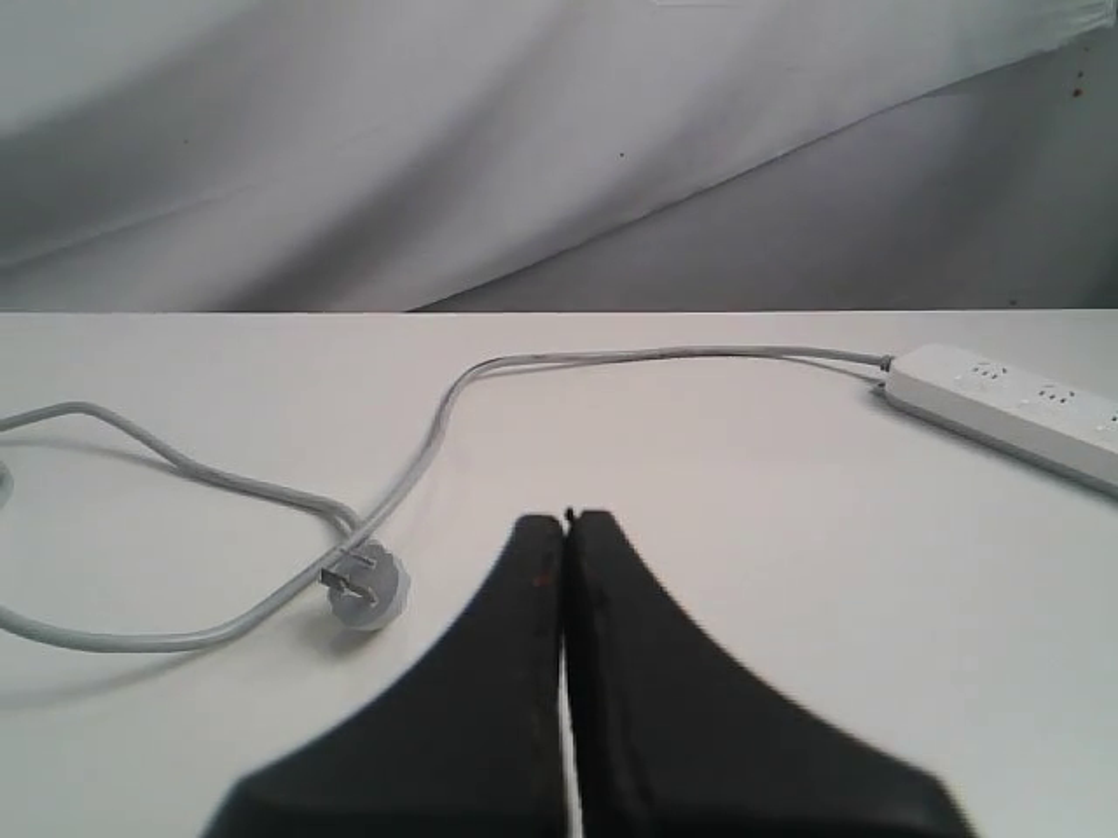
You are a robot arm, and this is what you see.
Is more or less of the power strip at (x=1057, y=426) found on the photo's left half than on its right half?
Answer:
less
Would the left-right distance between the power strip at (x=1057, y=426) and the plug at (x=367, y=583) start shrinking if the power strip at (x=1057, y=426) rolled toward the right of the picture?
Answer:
no
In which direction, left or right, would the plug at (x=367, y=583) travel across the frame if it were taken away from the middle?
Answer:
left
